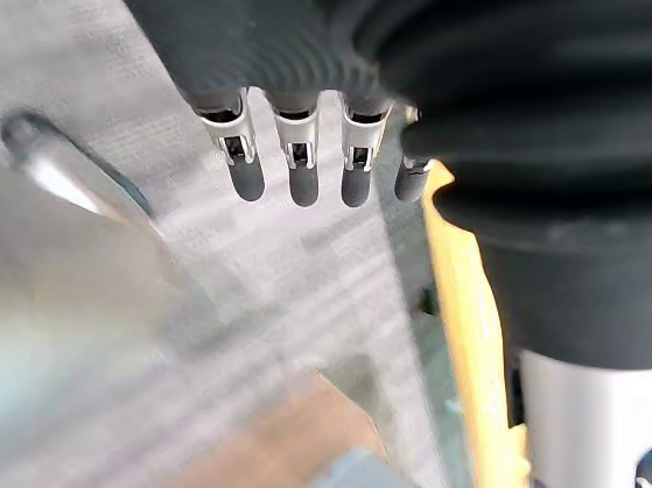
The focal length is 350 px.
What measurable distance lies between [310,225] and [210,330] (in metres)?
0.241

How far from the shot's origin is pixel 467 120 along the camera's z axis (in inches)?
2.21

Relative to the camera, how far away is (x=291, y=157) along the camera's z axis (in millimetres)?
162

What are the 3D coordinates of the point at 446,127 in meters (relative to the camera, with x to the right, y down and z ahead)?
(0.021, -0.020, 0.061)

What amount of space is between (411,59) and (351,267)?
25.19 inches

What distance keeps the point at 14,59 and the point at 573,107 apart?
54.7 centimetres

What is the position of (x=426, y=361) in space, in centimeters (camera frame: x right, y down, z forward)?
(25.3, 29.6, 86.6)

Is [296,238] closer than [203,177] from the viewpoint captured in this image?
No

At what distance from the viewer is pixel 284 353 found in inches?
25.07

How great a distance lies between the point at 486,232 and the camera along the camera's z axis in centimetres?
6.0

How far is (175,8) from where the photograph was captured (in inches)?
2.72

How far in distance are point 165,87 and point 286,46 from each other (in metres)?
0.476

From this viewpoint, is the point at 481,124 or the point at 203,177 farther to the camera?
the point at 203,177

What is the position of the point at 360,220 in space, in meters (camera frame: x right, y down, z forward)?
(0.070, -0.045, 0.688)

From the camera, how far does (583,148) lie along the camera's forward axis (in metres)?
0.045

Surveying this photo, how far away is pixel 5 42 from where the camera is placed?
15.67 inches

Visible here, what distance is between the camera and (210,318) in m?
0.559

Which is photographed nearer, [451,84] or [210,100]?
[451,84]

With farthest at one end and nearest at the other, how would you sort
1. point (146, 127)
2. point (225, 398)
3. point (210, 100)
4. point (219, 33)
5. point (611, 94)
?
point (225, 398) → point (146, 127) → point (210, 100) → point (219, 33) → point (611, 94)

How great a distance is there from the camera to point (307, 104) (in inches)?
4.89

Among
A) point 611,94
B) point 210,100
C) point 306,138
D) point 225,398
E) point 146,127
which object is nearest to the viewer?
point 611,94

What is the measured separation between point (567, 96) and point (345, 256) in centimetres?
64.0

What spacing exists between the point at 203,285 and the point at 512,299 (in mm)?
536
